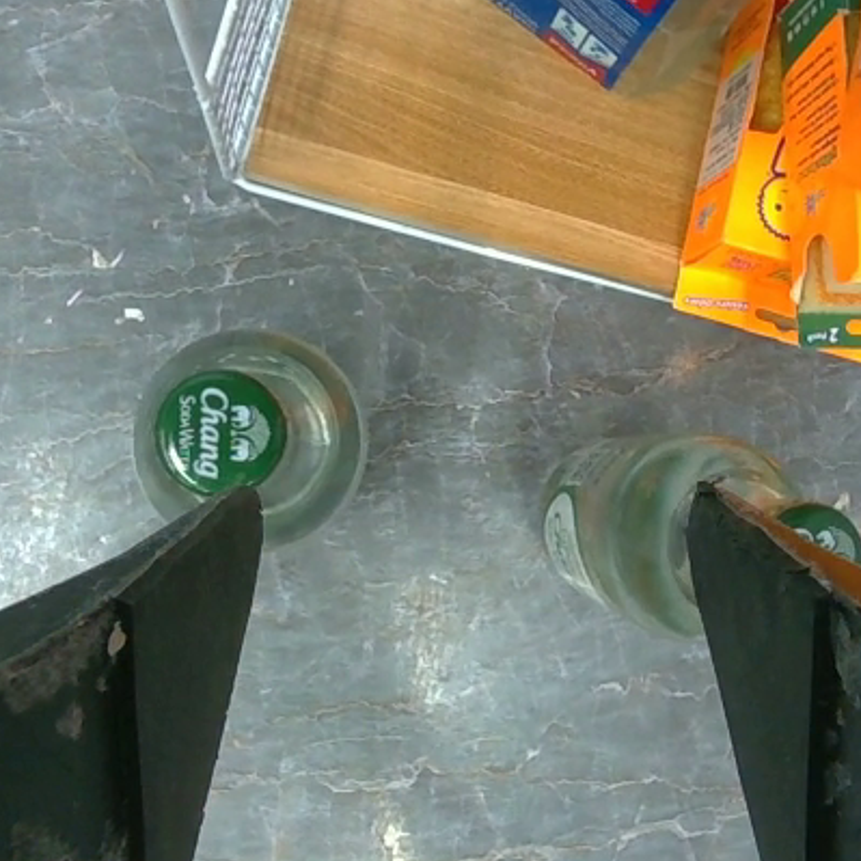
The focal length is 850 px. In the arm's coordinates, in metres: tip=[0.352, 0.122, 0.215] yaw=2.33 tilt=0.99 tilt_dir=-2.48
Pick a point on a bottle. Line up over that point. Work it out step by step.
Bottle: at (620, 497)
Spot straight below the gripper: (400, 503)
Gap right in the image: about 0.058 m
Gap up in the image: about 0.002 m
Image right, in the arm's axes = (cos(yaw), sin(yaw)) = (cos(2.33), sin(2.33)) = (-0.688, 0.725)
Image up, in the arm's axes = (-sin(yaw), cos(yaw)) = (-0.725, -0.688)
Move = gap right * image right + gap up * image up = 0.058 * (-0.688, 0.725) + 0.002 * (-0.725, -0.688) = (-0.041, 0.041) m
Goal = tip + move = (0.352, 0.122) + (-0.041, 0.041) = (0.311, 0.163) m
Distance to move = sqrt((-0.041)^2 + 0.041^2) = 0.058 m
Lined up before moving (within 0.02 m)? 0.058 >= 0.02, so no
